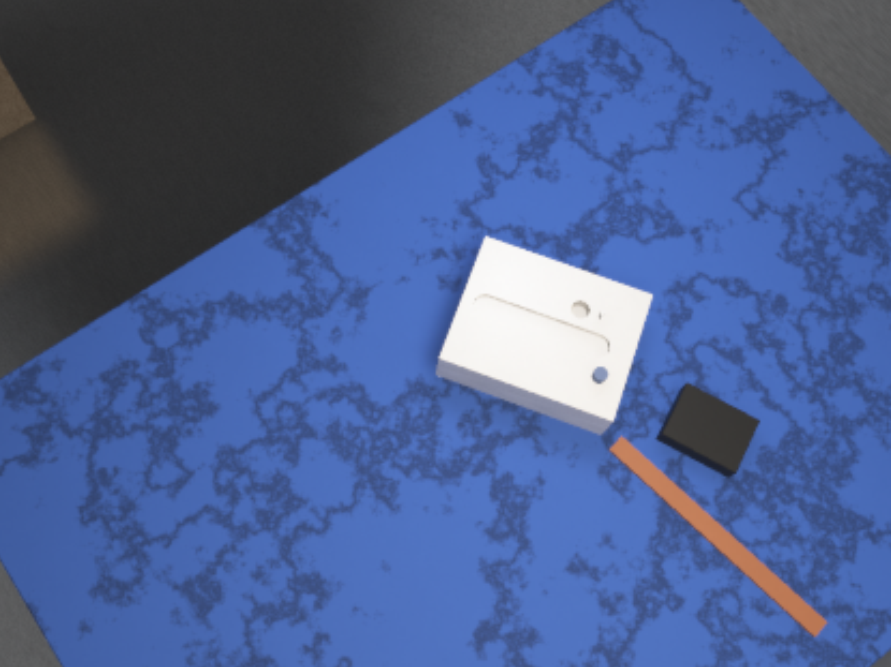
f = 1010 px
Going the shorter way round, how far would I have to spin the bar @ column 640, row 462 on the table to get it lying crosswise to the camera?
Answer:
44°
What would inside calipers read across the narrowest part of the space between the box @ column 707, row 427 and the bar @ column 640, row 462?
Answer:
2.4 centimeters
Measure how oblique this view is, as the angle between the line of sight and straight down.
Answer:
20°
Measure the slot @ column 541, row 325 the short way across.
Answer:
2.6 centimeters
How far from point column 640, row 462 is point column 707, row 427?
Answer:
7.7 centimeters
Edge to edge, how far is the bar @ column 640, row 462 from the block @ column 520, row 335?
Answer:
1.6 centimeters
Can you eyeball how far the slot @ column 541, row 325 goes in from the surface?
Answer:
0.8 centimeters
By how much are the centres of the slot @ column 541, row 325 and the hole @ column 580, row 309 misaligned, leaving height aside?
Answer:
4.5 centimeters
